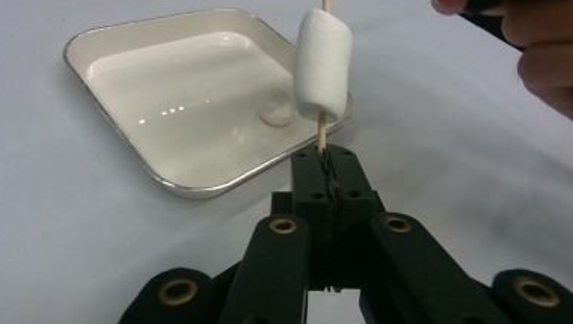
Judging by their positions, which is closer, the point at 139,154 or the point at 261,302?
the point at 261,302

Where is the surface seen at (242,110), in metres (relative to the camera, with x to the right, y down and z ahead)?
(-0.031, -0.035, 0.227)

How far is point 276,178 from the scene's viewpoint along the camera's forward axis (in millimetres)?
199

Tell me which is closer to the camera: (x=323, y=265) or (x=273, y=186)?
(x=323, y=265)

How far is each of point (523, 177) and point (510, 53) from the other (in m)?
0.230

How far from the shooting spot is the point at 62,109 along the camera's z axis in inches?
7.68

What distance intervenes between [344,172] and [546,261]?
20.0 cm

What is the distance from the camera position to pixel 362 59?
311 millimetres

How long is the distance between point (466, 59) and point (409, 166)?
21.2cm

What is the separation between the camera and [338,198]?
0.263 feet

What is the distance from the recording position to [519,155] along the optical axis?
0.272 m

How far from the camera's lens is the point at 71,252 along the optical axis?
146 millimetres

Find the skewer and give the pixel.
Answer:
(320, 133)

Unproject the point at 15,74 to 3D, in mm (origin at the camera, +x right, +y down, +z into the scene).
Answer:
(-168, -54, 204)

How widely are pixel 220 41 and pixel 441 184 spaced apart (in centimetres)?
20.5

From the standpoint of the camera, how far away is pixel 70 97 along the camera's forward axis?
0.664 feet

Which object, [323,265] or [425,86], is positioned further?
[425,86]

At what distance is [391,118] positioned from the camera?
0.263 meters
